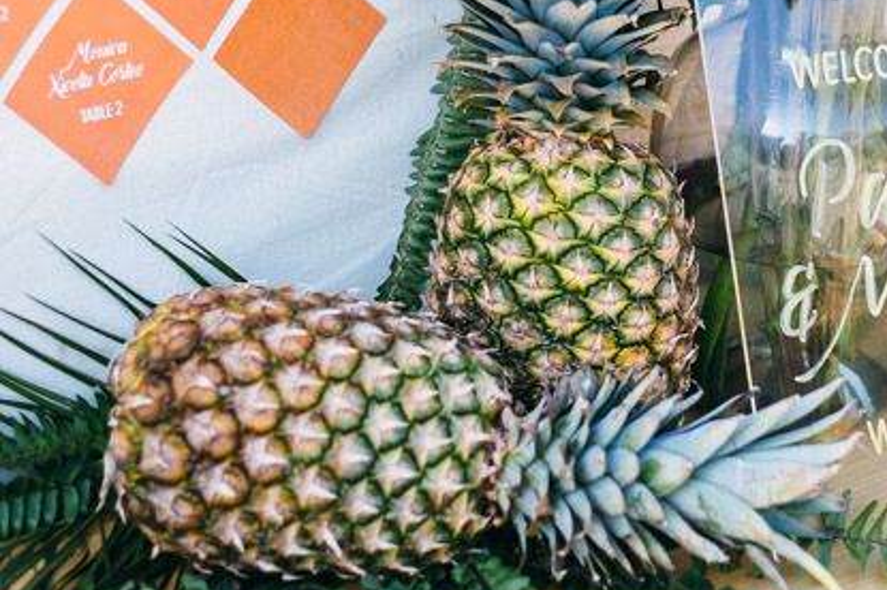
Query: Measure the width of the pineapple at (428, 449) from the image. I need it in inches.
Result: Approximately 3.9 in.
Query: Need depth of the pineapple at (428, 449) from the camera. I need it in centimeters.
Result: Around 110.5 cm.
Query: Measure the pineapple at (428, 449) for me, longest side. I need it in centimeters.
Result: close to 29.1 cm
